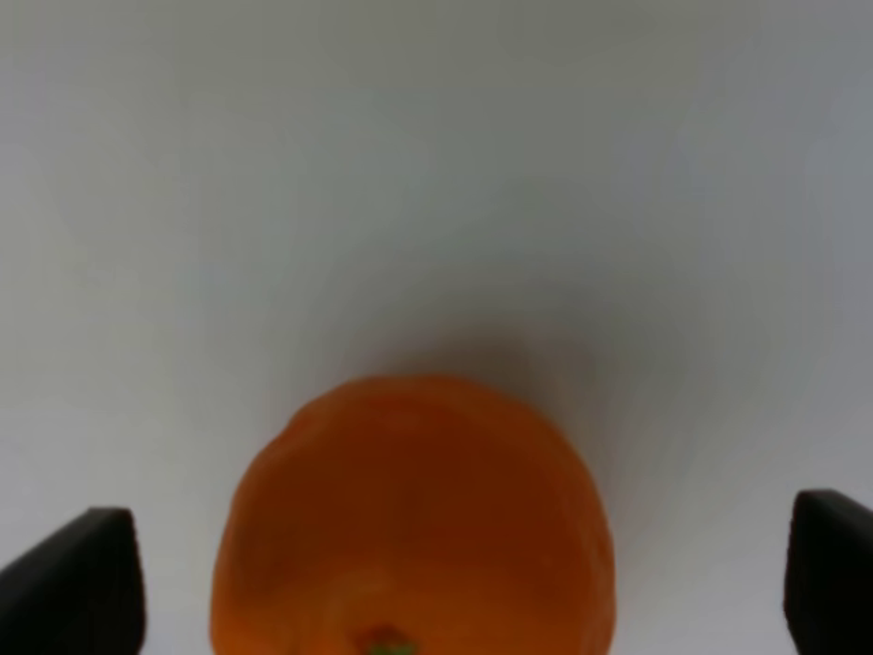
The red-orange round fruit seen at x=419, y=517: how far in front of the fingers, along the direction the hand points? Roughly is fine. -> About 1cm, forward only.
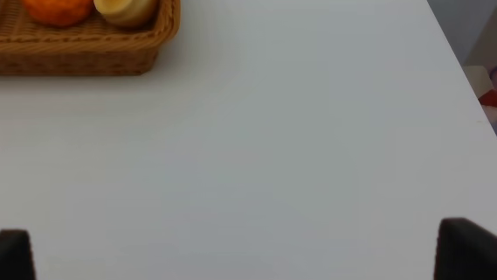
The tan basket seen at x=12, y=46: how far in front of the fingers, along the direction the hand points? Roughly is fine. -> About 37cm, forward only.
